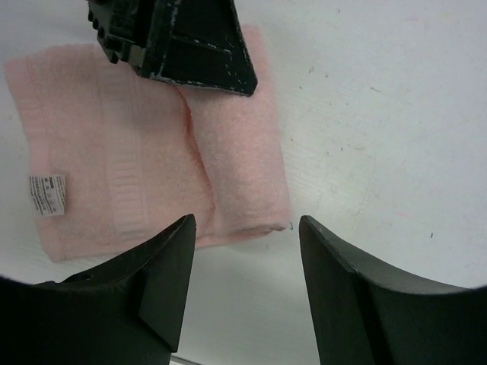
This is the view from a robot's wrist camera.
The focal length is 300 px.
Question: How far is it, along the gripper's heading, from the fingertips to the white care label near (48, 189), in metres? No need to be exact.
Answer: 0.06 metres

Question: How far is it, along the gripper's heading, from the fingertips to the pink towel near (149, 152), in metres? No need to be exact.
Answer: 0.10 metres

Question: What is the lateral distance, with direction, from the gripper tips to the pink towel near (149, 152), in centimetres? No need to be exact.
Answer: left: 8 centimetres

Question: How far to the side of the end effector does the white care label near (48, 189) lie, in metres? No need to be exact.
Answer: left: 0.15 metres

